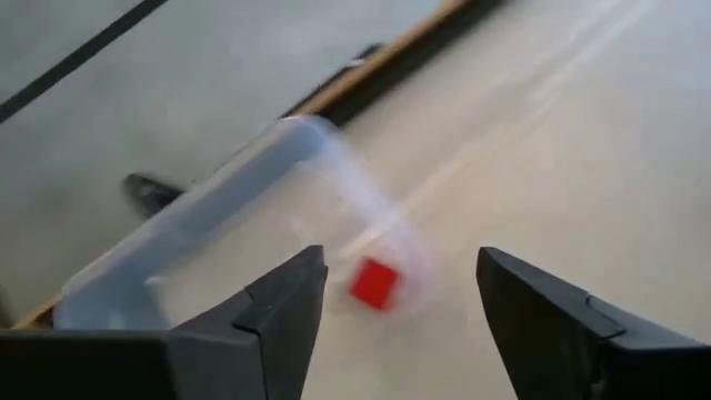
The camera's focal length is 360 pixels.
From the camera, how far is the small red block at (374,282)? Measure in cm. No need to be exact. about 27 centimeters
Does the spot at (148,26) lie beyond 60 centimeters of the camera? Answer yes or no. yes
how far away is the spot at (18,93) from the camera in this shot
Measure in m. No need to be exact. about 1.36 meters
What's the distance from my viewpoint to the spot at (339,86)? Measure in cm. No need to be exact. about 29 centimeters
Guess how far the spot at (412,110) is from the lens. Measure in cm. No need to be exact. about 30 centimeters
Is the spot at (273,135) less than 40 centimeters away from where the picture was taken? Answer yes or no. yes
